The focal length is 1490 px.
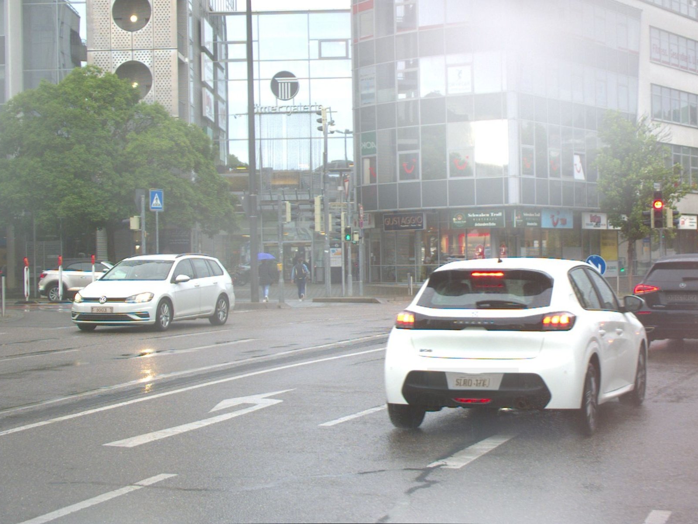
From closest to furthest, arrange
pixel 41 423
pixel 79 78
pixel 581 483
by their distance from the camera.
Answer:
pixel 581 483, pixel 41 423, pixel 79 78

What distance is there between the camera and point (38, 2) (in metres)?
79.4

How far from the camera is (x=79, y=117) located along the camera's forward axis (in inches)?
2689

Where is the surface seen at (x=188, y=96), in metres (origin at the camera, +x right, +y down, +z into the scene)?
(-8.21, -8.41, 76.42)

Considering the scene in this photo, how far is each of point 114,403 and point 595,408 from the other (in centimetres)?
556

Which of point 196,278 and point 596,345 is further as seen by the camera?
point 196,278

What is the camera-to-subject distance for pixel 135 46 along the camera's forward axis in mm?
76516

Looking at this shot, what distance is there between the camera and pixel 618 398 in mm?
12893

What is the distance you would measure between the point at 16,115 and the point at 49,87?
292cm

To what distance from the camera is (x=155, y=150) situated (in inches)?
2700

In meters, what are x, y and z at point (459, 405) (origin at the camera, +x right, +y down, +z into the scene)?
(0.86, 1.10, 11.58)

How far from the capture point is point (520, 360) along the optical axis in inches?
455

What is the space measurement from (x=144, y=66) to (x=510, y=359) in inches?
2732

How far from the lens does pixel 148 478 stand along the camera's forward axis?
9950mm

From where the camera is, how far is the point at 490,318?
11.6 meters

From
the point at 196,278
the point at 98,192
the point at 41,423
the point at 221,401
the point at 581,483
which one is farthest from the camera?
the point at 98,192

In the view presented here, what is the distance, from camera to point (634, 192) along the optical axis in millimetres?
79638

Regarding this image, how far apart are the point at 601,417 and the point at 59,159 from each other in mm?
57939

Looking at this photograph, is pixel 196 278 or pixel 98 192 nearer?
pixel 196 278

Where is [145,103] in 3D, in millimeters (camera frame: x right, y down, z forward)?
(-9822, -7604, 72011)

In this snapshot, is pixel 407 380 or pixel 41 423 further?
pixel 41 423

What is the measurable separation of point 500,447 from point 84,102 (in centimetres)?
6057

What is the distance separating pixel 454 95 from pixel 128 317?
51011 millimetres
